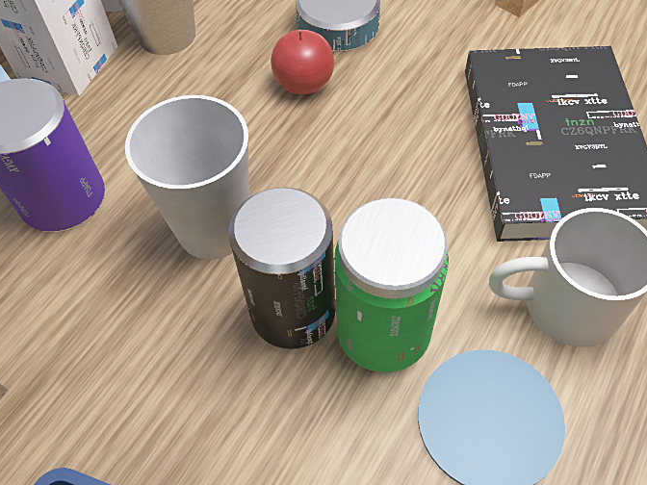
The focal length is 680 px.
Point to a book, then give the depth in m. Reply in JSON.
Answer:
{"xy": [559, 140], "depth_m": 0.584}

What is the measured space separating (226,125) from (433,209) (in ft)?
0.62

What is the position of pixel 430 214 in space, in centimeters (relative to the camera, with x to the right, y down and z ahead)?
(6.7, -1.8, 42.3)

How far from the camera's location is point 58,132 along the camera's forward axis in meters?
0.51

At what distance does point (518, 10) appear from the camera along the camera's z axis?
2.308ft

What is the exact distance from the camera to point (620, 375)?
0.50 meters

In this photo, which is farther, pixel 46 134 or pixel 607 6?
pixel 607 6

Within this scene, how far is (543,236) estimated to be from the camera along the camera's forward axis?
561mm

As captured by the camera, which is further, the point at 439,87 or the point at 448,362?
the point at 439,87

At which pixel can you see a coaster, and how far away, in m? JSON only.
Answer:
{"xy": [491, 420], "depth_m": 0.479}

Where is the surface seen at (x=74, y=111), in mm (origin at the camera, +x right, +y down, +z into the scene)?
(-237, -125, 656)

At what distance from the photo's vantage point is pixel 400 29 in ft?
2.31

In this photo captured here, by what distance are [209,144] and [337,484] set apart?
0.27m

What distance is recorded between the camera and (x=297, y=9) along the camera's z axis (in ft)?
2.23

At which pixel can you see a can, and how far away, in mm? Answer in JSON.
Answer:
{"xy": [35, 153], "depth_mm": 500}

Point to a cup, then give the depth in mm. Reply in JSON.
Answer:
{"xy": [189, 157], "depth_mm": 547}

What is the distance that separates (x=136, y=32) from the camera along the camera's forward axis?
67.7cm

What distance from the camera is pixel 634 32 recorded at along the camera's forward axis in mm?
693

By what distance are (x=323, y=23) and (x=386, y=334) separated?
0.35 m

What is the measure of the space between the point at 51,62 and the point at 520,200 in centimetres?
43.9
